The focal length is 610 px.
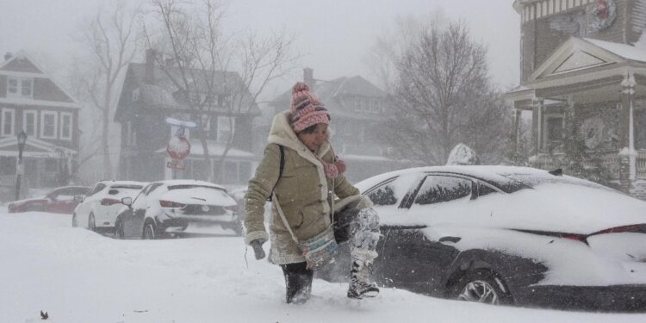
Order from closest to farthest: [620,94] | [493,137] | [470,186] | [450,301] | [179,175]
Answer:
1. [450,301]
2. [470,186]
3. [620,94]
4. [493,137]
5. [179,175]

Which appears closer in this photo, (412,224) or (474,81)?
(412,224)

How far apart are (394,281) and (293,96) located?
2.23 metres

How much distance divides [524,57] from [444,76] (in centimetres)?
488

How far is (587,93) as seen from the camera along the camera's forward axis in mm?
19781

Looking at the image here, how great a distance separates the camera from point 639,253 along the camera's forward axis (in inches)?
168

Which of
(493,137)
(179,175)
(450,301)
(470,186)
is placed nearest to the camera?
(450,301)

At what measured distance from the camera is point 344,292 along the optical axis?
4512mm

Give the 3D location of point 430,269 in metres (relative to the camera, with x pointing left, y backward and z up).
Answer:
(-0.91, -5.15, -0.91)

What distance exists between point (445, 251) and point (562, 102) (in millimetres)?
18737

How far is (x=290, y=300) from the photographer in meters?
4.08

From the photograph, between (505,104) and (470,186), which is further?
(505,104)

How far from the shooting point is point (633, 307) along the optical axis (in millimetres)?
4160

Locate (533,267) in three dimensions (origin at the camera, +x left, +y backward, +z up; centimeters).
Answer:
(-152, -438, -76)

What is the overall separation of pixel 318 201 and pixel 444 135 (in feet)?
62.3

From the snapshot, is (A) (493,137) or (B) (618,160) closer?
(B) (618,160)

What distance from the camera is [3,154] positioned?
41.6 meters

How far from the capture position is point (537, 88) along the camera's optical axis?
66.1 ft

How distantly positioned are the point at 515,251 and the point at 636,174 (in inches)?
598

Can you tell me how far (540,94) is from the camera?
2012cm

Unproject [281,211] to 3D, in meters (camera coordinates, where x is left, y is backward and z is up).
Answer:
(0.27, -3.96, -0.33)

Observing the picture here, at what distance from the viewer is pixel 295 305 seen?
403 cm

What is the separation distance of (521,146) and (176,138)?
956 centimetres
